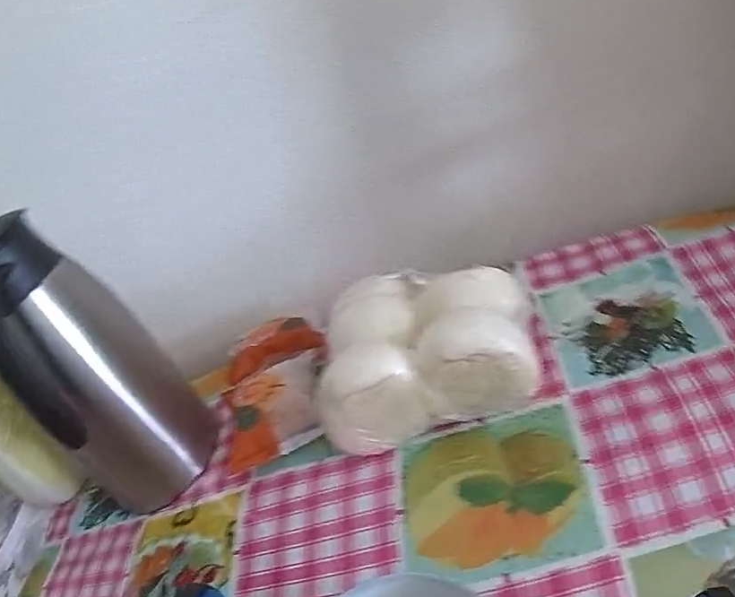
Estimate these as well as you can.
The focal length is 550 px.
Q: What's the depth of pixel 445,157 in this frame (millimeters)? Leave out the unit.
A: 492
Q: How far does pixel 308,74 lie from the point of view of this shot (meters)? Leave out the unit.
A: 0.457
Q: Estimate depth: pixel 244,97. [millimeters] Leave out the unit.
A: 467
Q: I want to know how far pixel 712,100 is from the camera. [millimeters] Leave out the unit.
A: 435
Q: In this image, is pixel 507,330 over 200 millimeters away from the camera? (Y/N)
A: Y
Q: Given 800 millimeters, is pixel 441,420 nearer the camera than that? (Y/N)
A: Y
